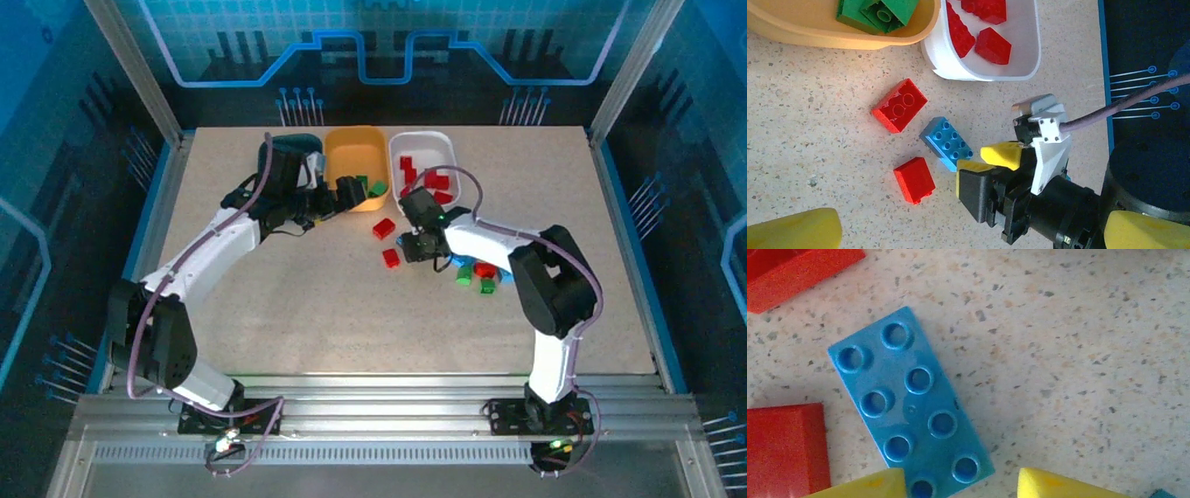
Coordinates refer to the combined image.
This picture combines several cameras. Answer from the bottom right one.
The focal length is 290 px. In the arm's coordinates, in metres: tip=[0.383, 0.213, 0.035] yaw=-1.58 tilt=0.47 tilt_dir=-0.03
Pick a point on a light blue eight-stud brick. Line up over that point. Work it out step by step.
Light blue eight-stud brick: at (913, 409)
Where the gripper would land: (960, 474)
Error right in the picture ≈ -0.016 m
Error up in the picture ≈ 0.024 m
Picture right, in the arm's axes = (cos(yaw), sin(yaw)) = (cos(-1.58), sin(-1.58)) = (-0.009, -1.000)
Picture up, in the arm's axes = (-sin(yaw), cos(yaw)) = (1.000, -0.009)
Move = error right * picture right + error up * picture up = -0.016 * (-0.009, -1.000) + 0.024 * (1.000, -0.009) = (0.024, 0.016) m
New position = tip + move = (0.383, 0.213) + (0.024, 0.016) = (0.407, 0.229) m
Length of the move = sqrt(0.024^2 + 0.016^2) = 0.029 m
Lined up already (within 0.02 m)? 0.029 >= 0.02, so no
